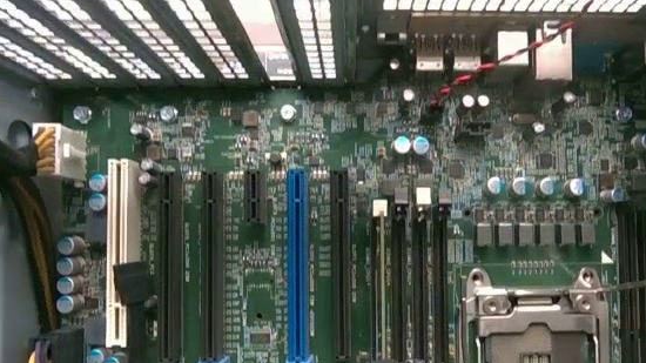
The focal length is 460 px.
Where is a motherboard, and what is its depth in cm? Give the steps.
Location: (324, 234)
Edge pixels: (68, 290), (617, 264)
Apparent span = sqrt((617 - 68)^2 + (290 - 264)^2) = 550 px
Actual span: about 26.7 cm
Depth = focal length * actual span / apparent span = 460 * 26.7 / 550 = 22.3 cm
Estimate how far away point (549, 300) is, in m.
0.226
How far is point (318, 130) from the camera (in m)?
0.229
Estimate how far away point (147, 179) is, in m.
0.213
